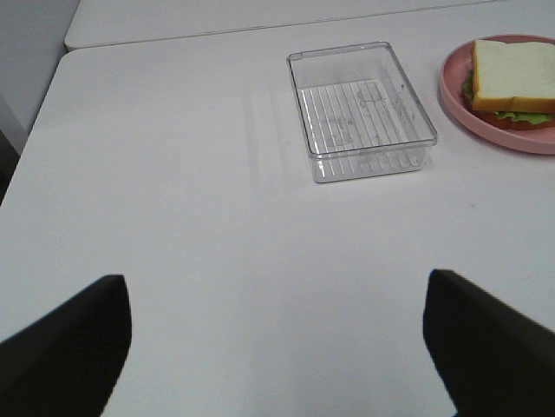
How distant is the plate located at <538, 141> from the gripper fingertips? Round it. 44 centimeters
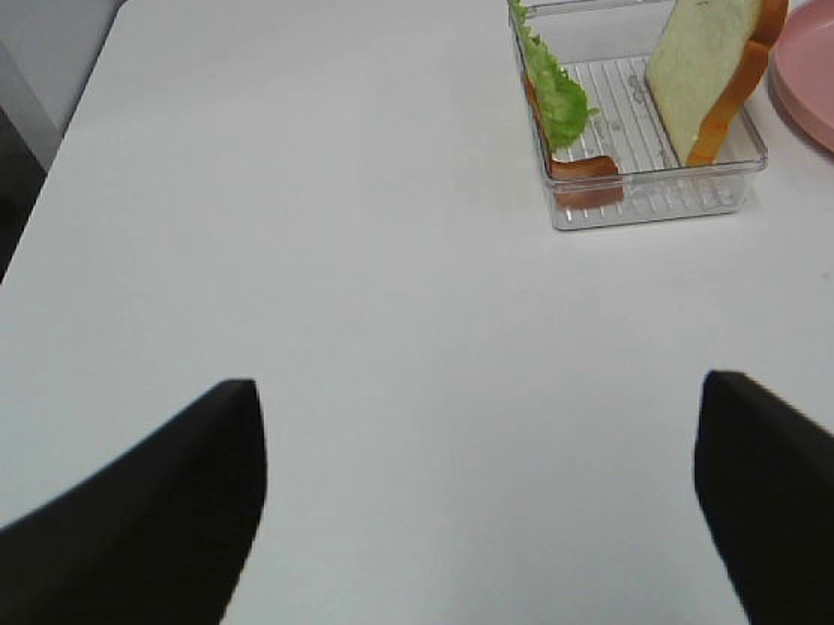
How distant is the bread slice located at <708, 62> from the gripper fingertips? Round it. 40 centimeters
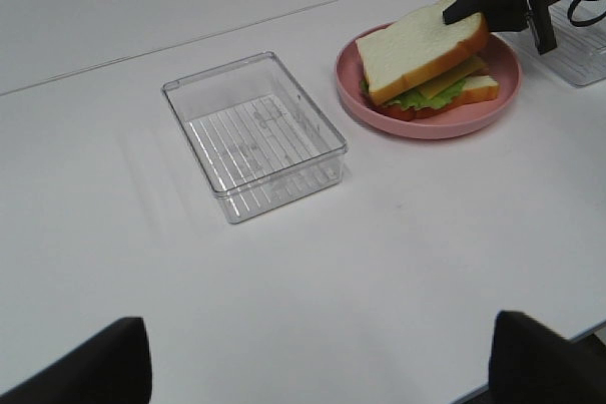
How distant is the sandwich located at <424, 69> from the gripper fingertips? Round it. 45 centimeters
